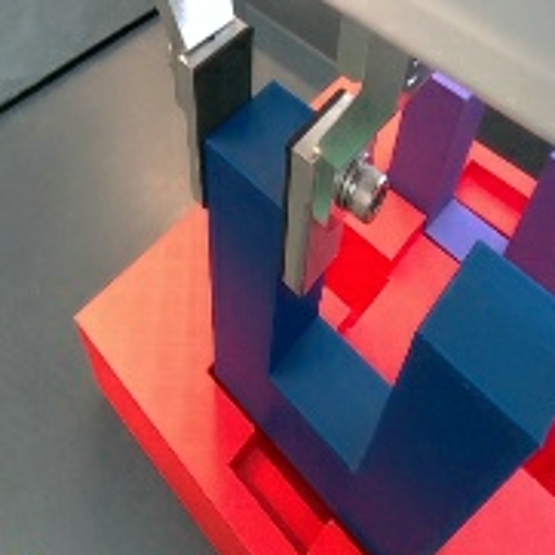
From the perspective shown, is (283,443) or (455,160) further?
(455,160)

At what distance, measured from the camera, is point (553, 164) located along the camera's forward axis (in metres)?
0.22

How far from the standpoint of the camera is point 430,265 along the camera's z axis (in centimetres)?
26.7

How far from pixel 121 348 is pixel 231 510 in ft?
0.26

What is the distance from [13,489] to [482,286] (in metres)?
0.23

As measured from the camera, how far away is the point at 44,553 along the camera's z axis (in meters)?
0.22

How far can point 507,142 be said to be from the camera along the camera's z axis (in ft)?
1.18

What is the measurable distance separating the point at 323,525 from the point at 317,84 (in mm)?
301

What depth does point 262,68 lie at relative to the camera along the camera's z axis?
1.403 ft

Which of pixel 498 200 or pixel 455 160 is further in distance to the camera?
pixel 498 200

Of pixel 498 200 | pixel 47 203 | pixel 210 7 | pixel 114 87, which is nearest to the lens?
pixel 210 7

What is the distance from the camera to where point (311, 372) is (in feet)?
0.60

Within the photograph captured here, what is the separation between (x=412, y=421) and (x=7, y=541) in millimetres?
206

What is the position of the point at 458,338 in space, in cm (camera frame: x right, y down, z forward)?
(4.2, 1.1, 11.4)

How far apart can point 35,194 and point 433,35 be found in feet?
1.09

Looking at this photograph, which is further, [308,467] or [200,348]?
[200,348]

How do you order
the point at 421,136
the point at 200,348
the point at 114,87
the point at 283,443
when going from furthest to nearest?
the point at 114,87 > the point at 421,136 > the point at 200,348 > the point at 283,443

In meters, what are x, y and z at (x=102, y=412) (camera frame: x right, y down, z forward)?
(-0.099, 0.057, 0.260)

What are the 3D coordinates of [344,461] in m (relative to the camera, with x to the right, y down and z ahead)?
(0.024, 0.049, 0.169)

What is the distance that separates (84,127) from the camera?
0.38 metres

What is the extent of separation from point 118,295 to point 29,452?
86mm

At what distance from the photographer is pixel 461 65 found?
0.07 meters

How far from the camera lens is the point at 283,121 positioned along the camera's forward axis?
147 mm
